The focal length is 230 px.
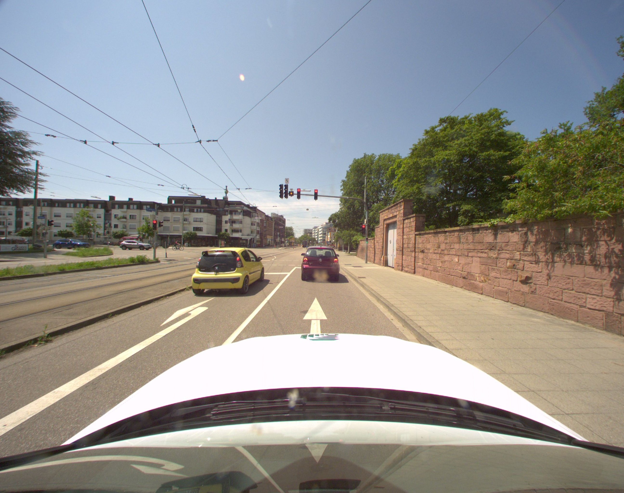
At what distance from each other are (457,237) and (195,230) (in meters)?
74.1

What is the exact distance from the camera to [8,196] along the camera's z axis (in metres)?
24.1

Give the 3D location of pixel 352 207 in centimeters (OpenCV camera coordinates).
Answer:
(458, -471, 2934)

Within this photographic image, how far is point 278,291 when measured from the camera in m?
7.48

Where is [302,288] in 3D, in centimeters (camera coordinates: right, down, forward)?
(-50, 149, 813)

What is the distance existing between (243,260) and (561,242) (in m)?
7.62

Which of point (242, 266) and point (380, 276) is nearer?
point (242, 266)

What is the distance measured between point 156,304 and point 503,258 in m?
8.87

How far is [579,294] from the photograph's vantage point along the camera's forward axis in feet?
13.5

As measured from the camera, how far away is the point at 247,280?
7.52 m

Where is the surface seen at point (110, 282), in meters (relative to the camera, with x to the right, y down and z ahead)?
(-7.61, 1.36, 8.64)

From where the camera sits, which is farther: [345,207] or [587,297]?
[345,207]

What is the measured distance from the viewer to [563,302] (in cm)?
438

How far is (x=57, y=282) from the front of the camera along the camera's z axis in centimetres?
841

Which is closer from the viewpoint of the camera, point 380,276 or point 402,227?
point 380,276

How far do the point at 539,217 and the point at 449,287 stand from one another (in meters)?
3.50

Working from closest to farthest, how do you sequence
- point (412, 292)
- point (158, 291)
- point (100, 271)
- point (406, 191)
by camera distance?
point (412, 292) → point (158, 291) → point (100, 271) → point (406, 191)

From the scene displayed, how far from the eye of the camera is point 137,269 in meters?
12.4

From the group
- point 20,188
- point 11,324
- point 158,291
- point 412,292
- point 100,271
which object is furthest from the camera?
point 20,188

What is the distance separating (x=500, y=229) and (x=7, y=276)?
16.3 meters

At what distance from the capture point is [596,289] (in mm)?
3865

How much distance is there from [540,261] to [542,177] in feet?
5.61

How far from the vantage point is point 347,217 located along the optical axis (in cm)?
3048
